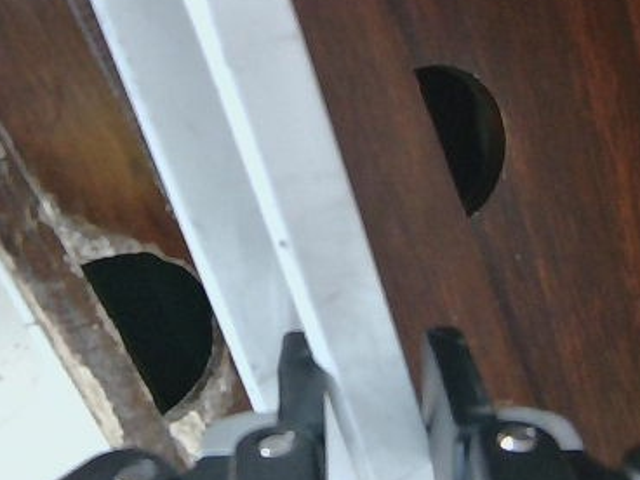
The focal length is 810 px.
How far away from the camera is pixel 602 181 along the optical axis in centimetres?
20.5

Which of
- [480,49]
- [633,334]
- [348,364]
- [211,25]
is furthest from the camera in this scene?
[633,334]

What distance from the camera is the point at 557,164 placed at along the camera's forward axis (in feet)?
0.653

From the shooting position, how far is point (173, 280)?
0.169 metres

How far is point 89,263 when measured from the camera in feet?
0.529

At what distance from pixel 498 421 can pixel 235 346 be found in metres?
0.064

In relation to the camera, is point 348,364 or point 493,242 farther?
point 493,242

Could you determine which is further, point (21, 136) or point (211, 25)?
point (21, 136)

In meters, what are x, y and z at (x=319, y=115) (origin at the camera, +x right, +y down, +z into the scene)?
(0.000, -0.021, 0.137)

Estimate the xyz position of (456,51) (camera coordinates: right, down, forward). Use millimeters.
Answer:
(31, -43, 181)

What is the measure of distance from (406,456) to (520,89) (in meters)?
0.088

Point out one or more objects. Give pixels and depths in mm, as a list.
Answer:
- white bar handle (242,84): 130 mm

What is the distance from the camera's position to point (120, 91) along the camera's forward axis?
15.9cm

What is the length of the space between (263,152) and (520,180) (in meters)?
0.085

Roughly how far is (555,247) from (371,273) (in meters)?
0.076

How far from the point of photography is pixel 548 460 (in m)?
0.108

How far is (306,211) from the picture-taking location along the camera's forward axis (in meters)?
0.140

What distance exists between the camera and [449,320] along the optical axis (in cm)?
19.9
